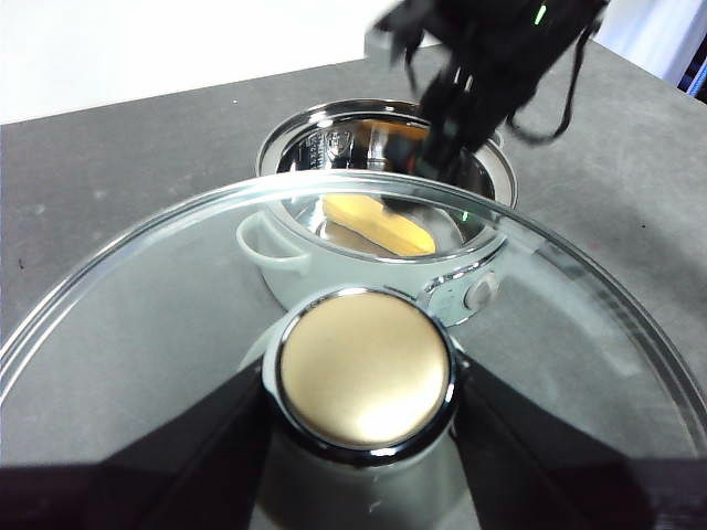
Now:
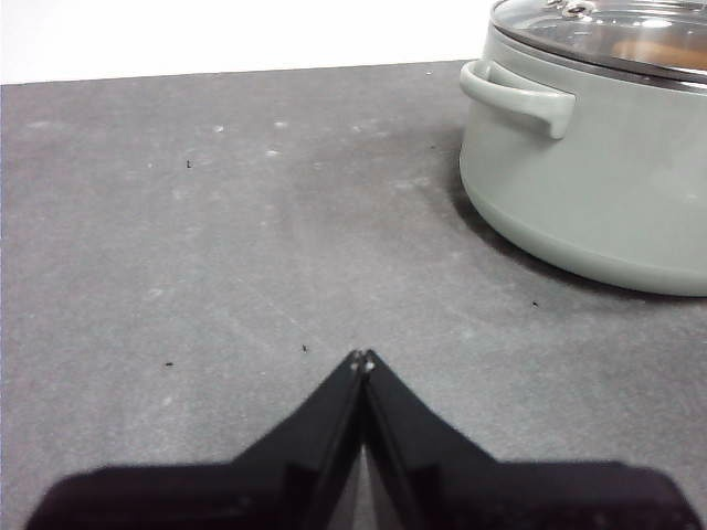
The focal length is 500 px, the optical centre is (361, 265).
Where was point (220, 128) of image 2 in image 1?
[41, 208]
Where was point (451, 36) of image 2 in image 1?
[251, 56]
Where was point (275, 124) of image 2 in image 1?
[95, 194]
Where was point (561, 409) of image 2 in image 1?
hidden
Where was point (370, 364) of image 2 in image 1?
on the gripper
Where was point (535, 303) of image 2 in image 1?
hidden
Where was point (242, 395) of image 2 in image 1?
hidden
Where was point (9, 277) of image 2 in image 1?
out of view
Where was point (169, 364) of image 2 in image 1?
hidden
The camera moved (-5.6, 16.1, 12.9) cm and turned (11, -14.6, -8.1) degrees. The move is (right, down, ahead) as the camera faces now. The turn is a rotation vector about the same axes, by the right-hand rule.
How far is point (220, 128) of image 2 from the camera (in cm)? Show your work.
Same point in image 1: (41, 208)
Lens distortion: small
With the camera's turn undone = (41, 208) rotated by (-11, 14.6, 8.1) degrees = (203, 275)
Shift in y = 275 - 128 = 147 px
Pixels from centre = 275 - 265 = 10 px
Depth = (focal length * move down - pixels from centre * move ahead) / shift = (500 * 16.1 - 10 * 12.9) / 147 = (8050 - 129) / 147 = 7921 / 147 = 53.9 cm
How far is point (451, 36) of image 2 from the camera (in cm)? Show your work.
Same point in image 1: (251, 56)
Lens distortion: small
With the camera's turn undone = (251, 56) rotated by (-11, 14.6, 8.1) degrees = (404, 161)
Shift in y = 161 - 36 = 125 px
Pixels from centre = 161 - 265 = -104 px
Depth = (focal length * move down - pixels from centre * move ahead) / shift = (500 * 16.1 - (-104) * 12.9) / 125 = (8050 - (-1341.6)) / 125 = 9391.6 / 125 = 75.1 cm
